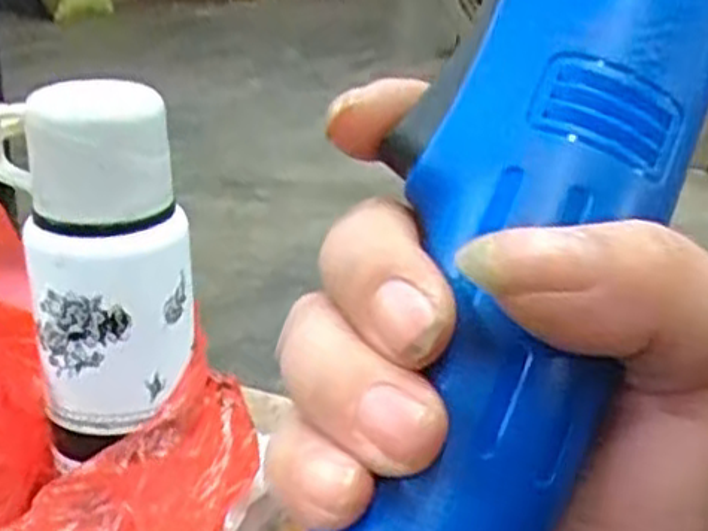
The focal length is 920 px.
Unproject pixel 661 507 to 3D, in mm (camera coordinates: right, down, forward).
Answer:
(49, 39, 146)

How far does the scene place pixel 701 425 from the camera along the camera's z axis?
0.14 m

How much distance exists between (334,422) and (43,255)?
11.74 inches

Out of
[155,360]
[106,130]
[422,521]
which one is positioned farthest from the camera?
[155,360]

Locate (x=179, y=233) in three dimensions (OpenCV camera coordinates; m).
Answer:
(-0.079, -0.014, 0.422)

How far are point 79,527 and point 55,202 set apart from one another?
0.482 ft

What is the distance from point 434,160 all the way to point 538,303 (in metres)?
0.19

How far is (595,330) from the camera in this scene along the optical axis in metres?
0.13

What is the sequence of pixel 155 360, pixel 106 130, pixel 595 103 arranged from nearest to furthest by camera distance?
pixel 595 103
pixel 106 130
pixel 155 360

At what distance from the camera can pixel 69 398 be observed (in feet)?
1.43

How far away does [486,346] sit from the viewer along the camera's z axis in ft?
0.46

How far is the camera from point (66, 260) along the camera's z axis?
0.40 m

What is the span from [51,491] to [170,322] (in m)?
0.09

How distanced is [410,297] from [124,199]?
0.29 meters

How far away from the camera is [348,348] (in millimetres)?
144

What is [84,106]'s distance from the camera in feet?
1.28

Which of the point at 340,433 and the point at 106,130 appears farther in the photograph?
the point at 106,130

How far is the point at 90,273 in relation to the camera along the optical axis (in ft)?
1.33

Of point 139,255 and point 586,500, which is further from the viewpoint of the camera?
point 139,255

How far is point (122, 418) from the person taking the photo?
0.43 meters

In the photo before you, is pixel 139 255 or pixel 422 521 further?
pixel 139 255

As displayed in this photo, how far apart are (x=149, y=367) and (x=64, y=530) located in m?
0.08

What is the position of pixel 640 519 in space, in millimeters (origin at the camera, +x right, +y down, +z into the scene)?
(46, 41, 148)
